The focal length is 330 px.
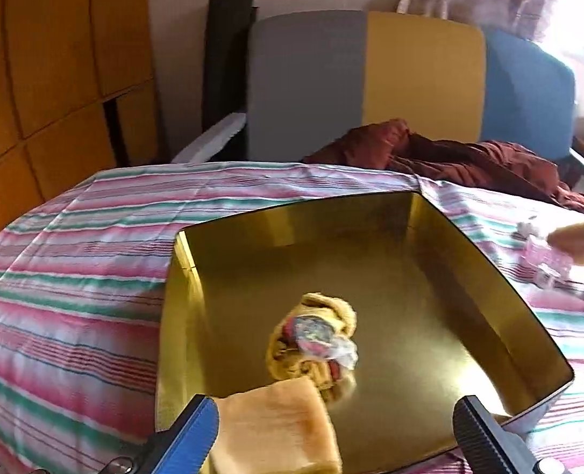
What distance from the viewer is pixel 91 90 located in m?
0.918

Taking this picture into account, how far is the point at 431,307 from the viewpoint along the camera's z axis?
29.0 centimetres

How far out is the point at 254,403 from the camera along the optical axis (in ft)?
0.569

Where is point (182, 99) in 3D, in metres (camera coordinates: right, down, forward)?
(-0.509, -0.646, 1.371)

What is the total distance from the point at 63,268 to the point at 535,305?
2.042 feet

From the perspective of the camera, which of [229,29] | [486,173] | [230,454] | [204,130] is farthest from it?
[204,130]

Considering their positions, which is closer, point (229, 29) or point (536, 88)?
point (536, 88)

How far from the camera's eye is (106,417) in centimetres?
21.8

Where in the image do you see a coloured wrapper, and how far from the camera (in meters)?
[313, 343], 0.202 meters

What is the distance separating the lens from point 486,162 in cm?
59.5

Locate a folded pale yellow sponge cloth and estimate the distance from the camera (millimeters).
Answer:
(278, 434), 159 millimeters

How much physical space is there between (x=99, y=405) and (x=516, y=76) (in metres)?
1.284

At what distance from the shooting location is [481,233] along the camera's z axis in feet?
1.263

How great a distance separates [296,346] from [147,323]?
0.618 ft

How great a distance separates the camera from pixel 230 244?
0.371 m

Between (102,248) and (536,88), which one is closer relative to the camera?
(102,248)

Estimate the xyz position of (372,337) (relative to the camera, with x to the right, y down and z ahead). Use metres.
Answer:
(0.069, 0.086, 0.268)

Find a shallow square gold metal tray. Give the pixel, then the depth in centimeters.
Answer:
(498, 327), 24.5 centimeters

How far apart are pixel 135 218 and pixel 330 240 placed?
0.322 metres

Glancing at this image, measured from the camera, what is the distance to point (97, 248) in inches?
17.40
